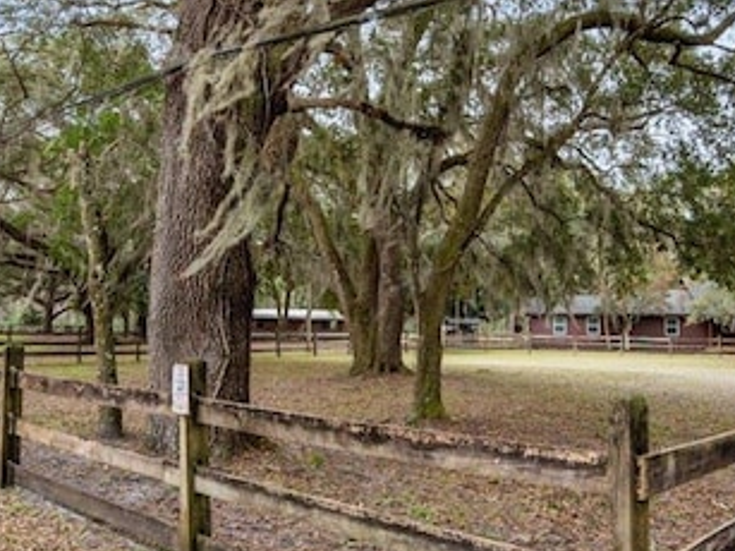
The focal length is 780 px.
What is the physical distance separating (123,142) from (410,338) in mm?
28425

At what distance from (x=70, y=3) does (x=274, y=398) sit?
6493 mm

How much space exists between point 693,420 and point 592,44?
17.3 ft

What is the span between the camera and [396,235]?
13667mm

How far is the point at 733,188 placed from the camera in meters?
11.9

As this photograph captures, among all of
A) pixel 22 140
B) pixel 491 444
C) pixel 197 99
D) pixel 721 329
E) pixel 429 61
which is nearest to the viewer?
pixel 491 444

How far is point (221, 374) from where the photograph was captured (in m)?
6.21

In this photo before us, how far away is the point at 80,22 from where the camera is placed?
10024 millimetres

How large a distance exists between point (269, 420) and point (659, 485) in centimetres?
182

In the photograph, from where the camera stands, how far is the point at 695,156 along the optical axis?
11.4m

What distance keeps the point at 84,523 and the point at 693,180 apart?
9960 mm

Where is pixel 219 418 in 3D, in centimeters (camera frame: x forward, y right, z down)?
(392, -75, 72)

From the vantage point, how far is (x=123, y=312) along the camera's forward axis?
85.0 ft

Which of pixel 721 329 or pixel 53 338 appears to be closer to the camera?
pixel 53 338

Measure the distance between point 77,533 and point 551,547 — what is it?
286cm

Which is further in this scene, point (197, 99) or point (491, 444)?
point (197, 99)

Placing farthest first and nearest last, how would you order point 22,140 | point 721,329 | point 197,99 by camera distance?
point 721,329
point 22,140
point 197,99

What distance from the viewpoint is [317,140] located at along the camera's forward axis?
11.7m

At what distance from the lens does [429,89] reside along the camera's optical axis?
31.8 ft

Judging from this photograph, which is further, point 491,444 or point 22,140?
point 22,140

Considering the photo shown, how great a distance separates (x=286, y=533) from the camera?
4695mm

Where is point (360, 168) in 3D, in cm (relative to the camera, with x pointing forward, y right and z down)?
(1111, -11, -150)

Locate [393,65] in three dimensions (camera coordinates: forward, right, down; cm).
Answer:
(818, 27, -217)
